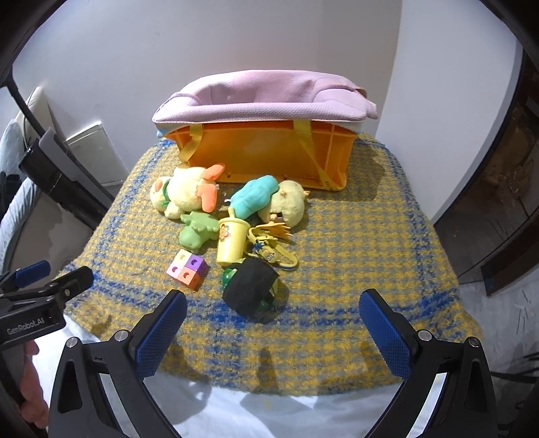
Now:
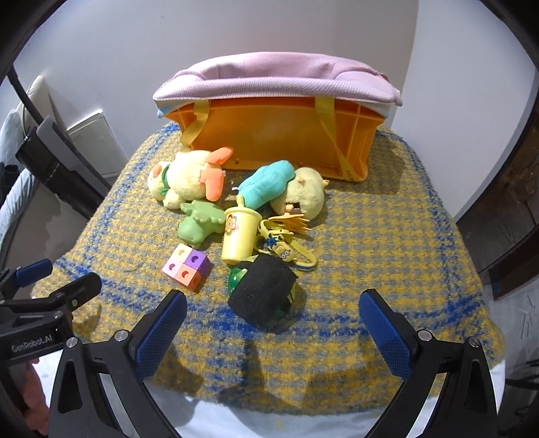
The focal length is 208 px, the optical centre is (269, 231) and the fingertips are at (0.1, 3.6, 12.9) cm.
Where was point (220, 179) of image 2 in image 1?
[214, 193]
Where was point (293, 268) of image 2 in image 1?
[277, 268]
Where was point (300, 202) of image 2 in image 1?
[283, 212]
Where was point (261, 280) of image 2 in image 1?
[248, 279]
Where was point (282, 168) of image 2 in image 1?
[266, 182]
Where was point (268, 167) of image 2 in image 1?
[255, 182]
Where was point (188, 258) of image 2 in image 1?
[188, 262]
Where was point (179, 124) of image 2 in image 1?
[176, 142]
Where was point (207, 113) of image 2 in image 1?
[201, 134]
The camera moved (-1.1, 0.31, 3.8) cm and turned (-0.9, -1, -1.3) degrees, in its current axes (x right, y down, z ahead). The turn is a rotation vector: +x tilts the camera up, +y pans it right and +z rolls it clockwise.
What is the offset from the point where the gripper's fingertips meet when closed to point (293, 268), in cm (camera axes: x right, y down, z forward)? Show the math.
In image 1: (277, 268)
Lens distortion: small
With the camera's turn undone = (277, 268) rotated by (0.9, 1, 1.3) degrees = (280, 265)
Parallax in x = 280 - 293 = -13 px
Pixels from centre = 280 - 269 = 11 px
Depth = (focal length * move right - pixels from centre * move ahead) / parallax = (208 * (-1.1) - 11 * 3.8) / (-13) = (-228.8 - 41.8) / (-13) = -270.6 / (-13) = 20.8 cm
Right of the camera = (x - centre x) * depth / focal length = (293 - 269) * 20.8 / 208 = 2.4 cm
Down from the camera = (y - centre y) * depth / focal length = (268 - 231) * 20.8 / 208 = 3.7 cm
From the fingertips = (right, down, depth) - fingertips = (2.4, 3.7, 20.8) - (0.1, 3.6, 12.9) = (2.3, 0.1, 7.9) cm
Between the fingers? no
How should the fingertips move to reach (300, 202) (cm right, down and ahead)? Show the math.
In image 1: (283, 212)
Lens distortion: small
With the camera's turn undone = (283, 212) rotated by (0.9, 1, 1.3) degrees = (287, 209)
Parallax in x = 287 - 300 = -13 px
Pixels from centre = 287 - 269 = 18 px
Depth = (focal length * move right - pixels from centre * move ahead) / parallax = (208 * (-1.1) - 18 * 3.8) / (-13) = (-228.8 - 68.4) / (-13) = -297.2 / (-13) = 22.9 cm
Right of the camera: about 3.5 cm
Down from the camera: about -3.3 cm
From the fingertips = (right, down, depth) - fingertips = (3.5, -3.3, 22.9) - (0.1, 3.6, 12.9) = (3.4, -6.9, 10.0) cm
Between the fingers? no
